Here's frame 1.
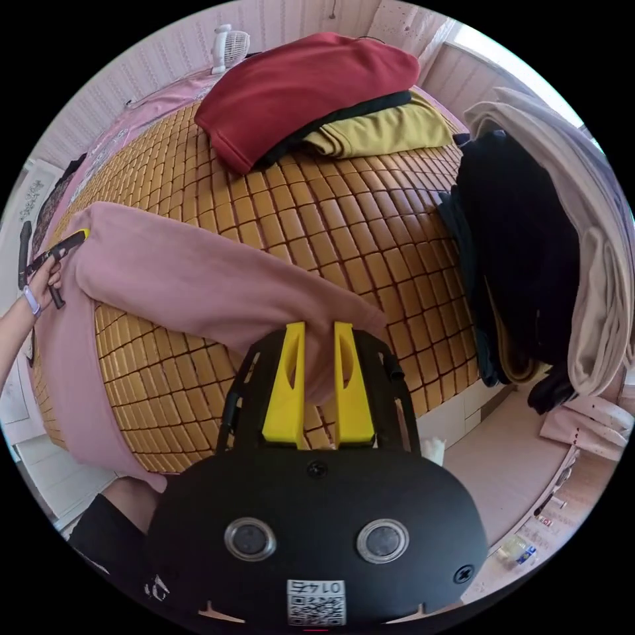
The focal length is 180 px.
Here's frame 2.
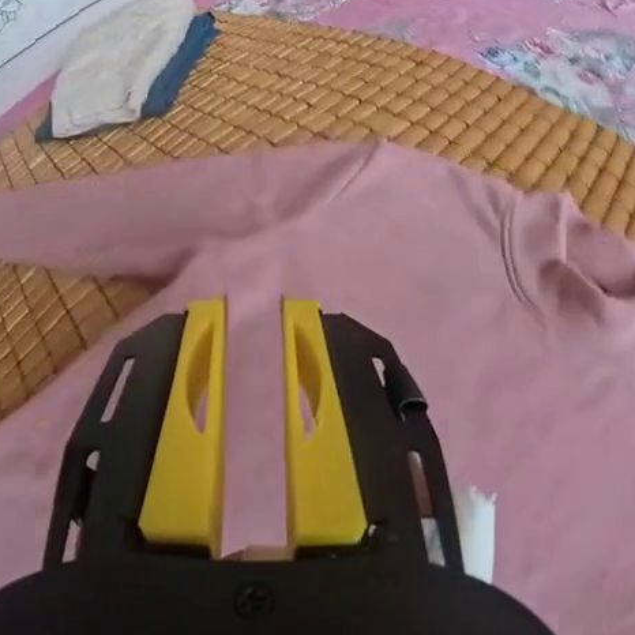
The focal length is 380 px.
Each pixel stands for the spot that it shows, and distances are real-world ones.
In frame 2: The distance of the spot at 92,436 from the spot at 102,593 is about 3.5 centimeters.
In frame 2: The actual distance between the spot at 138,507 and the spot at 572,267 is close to 30.5 centimeters.
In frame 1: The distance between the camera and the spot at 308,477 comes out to 4.2 centimeters.
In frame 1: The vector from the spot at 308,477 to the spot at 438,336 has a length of 20.1 centimeters.
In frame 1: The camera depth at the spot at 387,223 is 18.6 centimeters.
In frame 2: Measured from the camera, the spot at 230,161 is 35.5 centimeters away.
